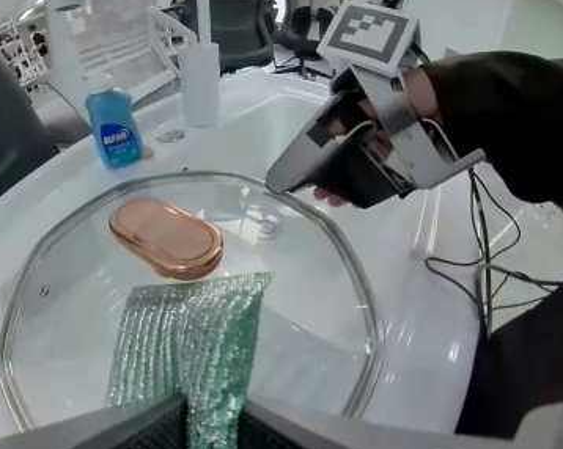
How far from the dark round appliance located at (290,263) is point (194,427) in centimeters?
No dark round appliance visible
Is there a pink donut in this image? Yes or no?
No
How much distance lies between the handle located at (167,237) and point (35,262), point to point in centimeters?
17.3
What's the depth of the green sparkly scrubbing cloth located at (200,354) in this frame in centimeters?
8.3
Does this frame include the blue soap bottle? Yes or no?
Yes
